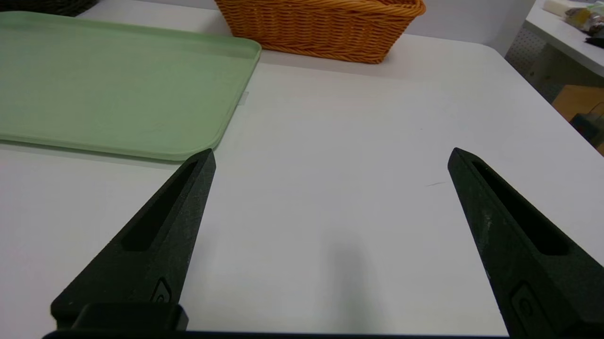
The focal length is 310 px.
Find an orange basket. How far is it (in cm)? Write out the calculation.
Location: (321, 28)
Edges: (231, 32), (403, 32)
Size in the image = 403 - 231 = 172 px
Physical size ~ 23.7 cm
Distance from the camera = focal length * physical size / size in the image = 310 * 23.7 / 172 = 42.7 cm
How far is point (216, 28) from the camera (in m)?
0.49
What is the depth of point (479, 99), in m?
0.40
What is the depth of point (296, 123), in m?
0.32
